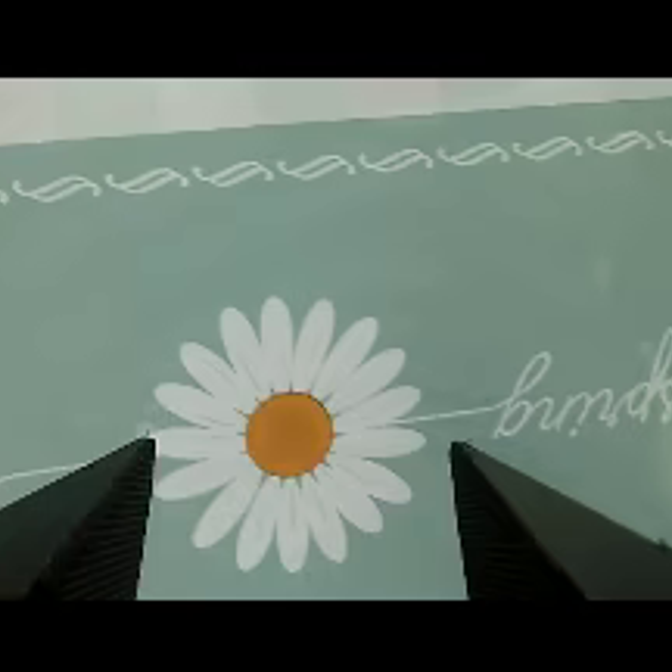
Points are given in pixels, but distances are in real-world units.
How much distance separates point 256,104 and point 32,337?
13.1 centimetres

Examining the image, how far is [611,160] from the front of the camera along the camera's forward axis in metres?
0.345

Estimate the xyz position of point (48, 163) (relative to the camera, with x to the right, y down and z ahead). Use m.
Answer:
(-0.113, -0.068, 0.291)

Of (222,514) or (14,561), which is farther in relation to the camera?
(222,514)

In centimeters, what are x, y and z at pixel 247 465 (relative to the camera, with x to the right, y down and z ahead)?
(-3.8, 5.5, 31.5)

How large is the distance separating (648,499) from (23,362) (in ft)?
0.952

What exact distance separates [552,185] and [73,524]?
29.7cm

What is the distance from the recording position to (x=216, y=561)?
0.314 meters

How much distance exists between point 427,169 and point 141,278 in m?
0.130

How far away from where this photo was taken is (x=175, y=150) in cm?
30.2

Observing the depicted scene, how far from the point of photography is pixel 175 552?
0.310 meters

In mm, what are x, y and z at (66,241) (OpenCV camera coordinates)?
(-107, -38, 294)

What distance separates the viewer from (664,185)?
0.352m

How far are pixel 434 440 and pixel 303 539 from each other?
2.85 inches

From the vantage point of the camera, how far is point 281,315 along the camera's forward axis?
315 mm

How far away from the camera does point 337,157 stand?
31.7cm

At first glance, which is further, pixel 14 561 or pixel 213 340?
pixel 213 340

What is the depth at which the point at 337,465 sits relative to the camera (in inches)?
12.77

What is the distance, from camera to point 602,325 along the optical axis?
34.9 cm

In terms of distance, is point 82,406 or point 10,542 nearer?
point 10,542

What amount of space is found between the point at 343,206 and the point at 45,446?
0.517 feet
